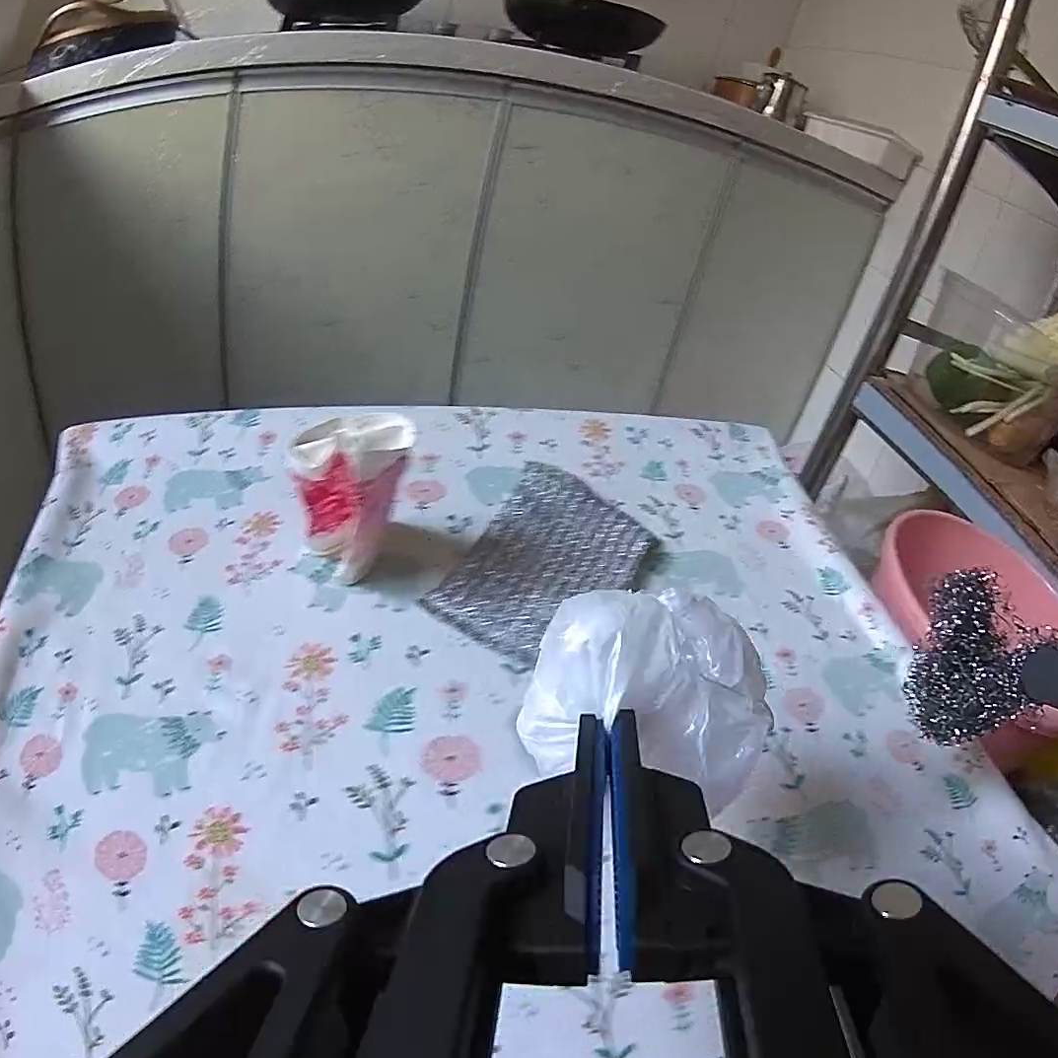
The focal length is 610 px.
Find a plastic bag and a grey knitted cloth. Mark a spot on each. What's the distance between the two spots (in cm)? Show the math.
Plastic bag: pixel (670, 659), depth: about 13.4 cm
Grey knitted cloth: pixel (554, 543), depth: about 31.8 cm
Offset in the image plane: about 5.5 cm
Depth offset = 31.8 - 13.4 = 18.4 cm
Straight-line distance = sqrt(offset in the image plane^2 + depth offset^2) = sqrt(5.5^2 + 18.4^2) = 19.2 cm
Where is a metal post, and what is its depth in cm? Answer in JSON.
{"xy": [938, 209], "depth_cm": 50.2}
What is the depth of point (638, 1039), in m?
0.159
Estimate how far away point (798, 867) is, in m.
0.222
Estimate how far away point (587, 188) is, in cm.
80.7
